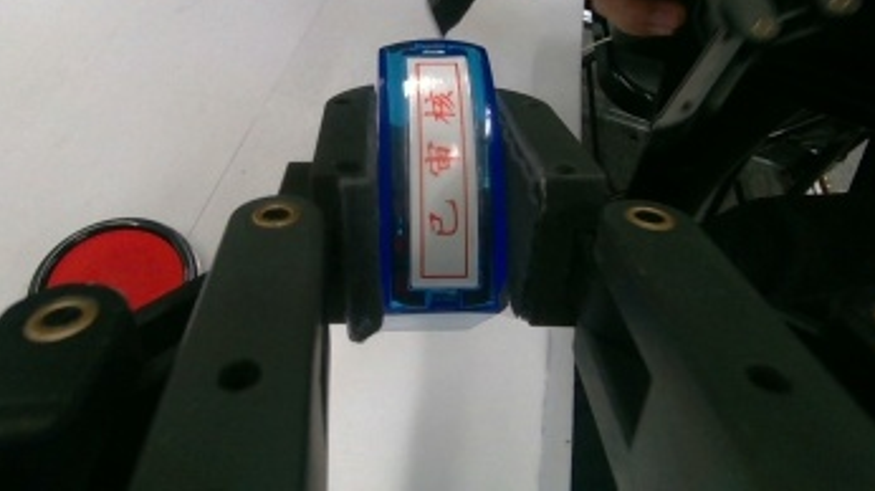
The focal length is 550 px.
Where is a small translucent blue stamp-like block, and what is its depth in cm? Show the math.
Position in the image: (441, 135)
Endpoints: (441, 41), (441, 325)
Size in pixels = 325 - 41 = 284 px
Physical size ≈ 5.6 cm
Distance = focal length · physical size / size in pixels = 550 · 5.6 / 284 = 10.8 cm
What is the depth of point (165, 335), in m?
0.075
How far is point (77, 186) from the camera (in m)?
0.275
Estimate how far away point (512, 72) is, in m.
0.396
